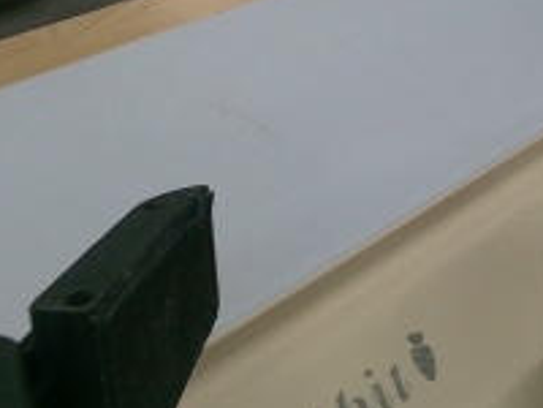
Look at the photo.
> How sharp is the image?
Slightly blurry and grainy
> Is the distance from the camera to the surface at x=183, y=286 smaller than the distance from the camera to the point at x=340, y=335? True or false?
True
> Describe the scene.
A black gripper finger pokes in from the lower left, in front of a flat, pale bluish-white surface. A cream surface with grey printing runs along the lower right, and a strip of light wood shows at the top left.
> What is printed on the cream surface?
It has partly visible grey lettering next to a small dark carrot-like shape.
